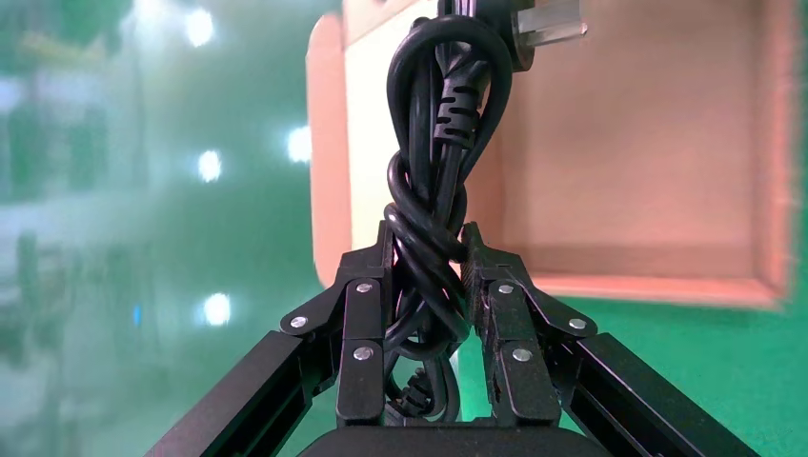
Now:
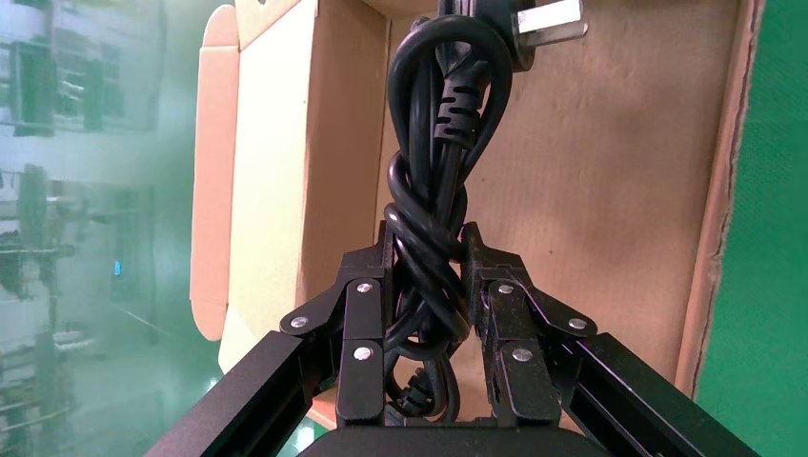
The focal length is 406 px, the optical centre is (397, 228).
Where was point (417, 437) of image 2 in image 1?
on the gripper
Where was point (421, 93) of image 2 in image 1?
moved
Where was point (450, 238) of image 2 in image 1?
on the gripper
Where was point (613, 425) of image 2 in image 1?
on the gripper
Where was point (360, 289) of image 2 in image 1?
on the gripper
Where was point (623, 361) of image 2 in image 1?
on the gripper
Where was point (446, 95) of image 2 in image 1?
moved
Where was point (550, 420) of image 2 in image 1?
on the gripper
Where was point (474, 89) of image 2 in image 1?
on the gripper
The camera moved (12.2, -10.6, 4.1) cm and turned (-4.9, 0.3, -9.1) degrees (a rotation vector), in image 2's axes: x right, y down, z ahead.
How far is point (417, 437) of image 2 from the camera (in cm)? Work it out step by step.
Match in image 1: it moves with the camera, so can't triangulate
Depth by eye ≈ 7.0 cm
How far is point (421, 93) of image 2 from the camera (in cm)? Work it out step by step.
Match in image 1: it moved, so can't triangulate
Depth by eye ≈ 13.3 cm
